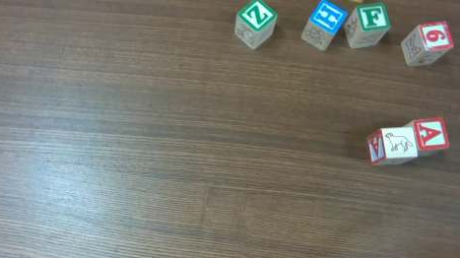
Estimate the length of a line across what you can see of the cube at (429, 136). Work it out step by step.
Real size ≈ 3.3 cm
Edge pixels: (423, 119), (435, 152)
Apparent size = √((435 − 423)² + (152 − 119)²) = 35 px
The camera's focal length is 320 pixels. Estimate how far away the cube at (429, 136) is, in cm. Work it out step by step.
Depth = focal length × real size ÷ apparent size = 320 × 3.3 ÷ 35 = 30.2 cm
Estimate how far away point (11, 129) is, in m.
0.33
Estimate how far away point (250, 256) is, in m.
0.30
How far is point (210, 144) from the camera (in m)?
0.33
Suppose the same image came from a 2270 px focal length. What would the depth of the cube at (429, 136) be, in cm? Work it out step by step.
Depth = focal length × real size ÷ apparent size = 2270 × 3.3 ÷ 35 = 214.0 cm
